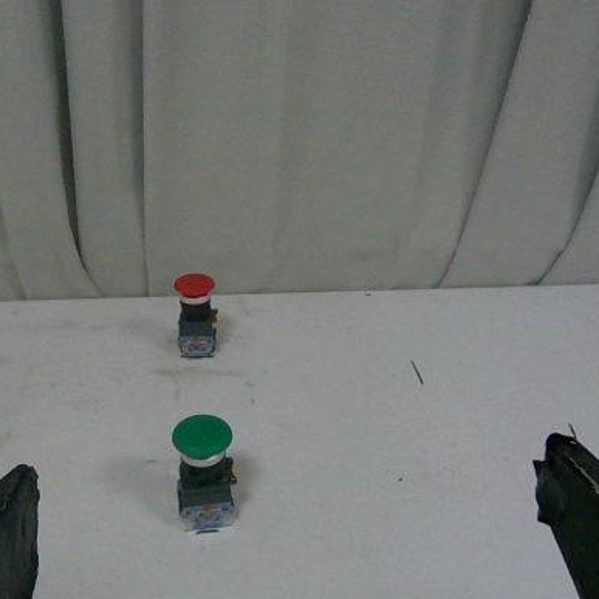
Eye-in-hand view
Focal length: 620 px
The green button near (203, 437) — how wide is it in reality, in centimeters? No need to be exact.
4
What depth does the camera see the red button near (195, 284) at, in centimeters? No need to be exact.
57
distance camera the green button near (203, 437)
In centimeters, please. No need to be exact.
39
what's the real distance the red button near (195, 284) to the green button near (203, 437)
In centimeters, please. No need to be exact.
21
